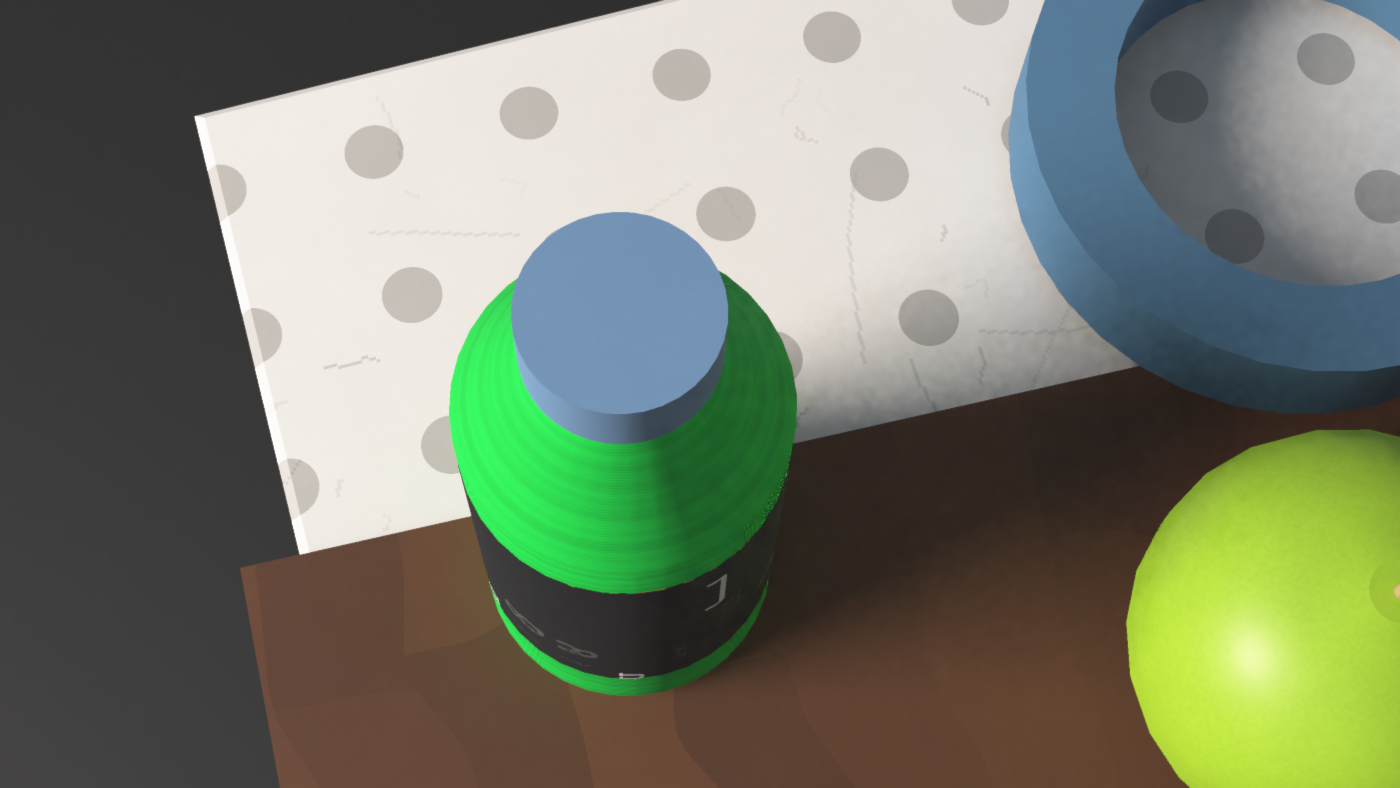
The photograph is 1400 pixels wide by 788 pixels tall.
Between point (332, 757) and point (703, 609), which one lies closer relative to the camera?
point (703, 609)

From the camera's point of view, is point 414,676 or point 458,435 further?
point 414,676

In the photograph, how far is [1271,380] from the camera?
0.435m

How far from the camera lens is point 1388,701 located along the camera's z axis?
0.365m

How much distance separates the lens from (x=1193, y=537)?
1.271 ft

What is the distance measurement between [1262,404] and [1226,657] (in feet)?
0.283

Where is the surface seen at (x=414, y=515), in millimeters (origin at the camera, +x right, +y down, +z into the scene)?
(-55, 23, 443)

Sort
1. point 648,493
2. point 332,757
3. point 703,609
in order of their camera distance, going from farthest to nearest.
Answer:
1. point 332,757
2. point 703,609
3. point 648,493

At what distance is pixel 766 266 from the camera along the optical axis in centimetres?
46.1

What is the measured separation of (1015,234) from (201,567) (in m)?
0.672

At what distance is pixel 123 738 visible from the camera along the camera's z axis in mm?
1033

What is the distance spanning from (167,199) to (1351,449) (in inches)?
32.57

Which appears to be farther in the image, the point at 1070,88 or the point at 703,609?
the point at 1070,88

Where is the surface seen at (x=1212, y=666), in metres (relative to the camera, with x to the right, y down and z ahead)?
(0.083, 0.044, 0.376)

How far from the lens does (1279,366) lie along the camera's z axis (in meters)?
0.428

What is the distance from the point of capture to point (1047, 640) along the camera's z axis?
434mm

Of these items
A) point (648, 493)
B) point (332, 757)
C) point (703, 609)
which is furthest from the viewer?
point (332, 757)

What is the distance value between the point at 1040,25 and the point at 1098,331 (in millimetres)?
61

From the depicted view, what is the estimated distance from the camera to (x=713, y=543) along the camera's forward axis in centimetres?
34.7

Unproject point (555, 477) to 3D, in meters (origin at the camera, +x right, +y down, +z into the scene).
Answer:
(-0.021, 0.012, 0.336)

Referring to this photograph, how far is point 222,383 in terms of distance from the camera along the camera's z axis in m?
1.090

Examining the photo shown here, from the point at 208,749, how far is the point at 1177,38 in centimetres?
67.8
